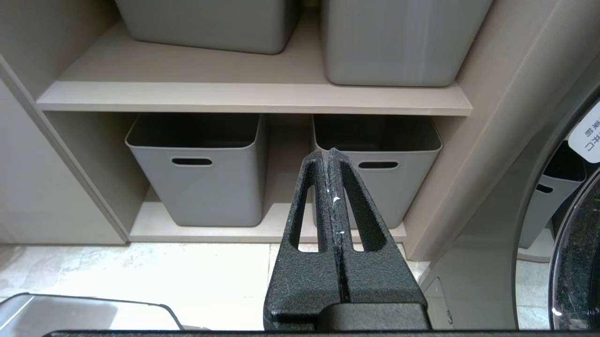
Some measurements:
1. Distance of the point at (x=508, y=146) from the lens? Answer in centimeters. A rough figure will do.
Roughly 47 cm.
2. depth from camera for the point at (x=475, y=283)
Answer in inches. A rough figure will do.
Roughly 19 in.
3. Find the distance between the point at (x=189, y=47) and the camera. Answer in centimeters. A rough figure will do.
Roughly 61 cm.
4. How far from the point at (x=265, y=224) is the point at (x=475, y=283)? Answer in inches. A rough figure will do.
Roughly 19 in.
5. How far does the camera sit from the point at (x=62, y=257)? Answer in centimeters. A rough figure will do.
Roughly 76 cm.
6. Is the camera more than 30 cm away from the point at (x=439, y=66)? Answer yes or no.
Yes.
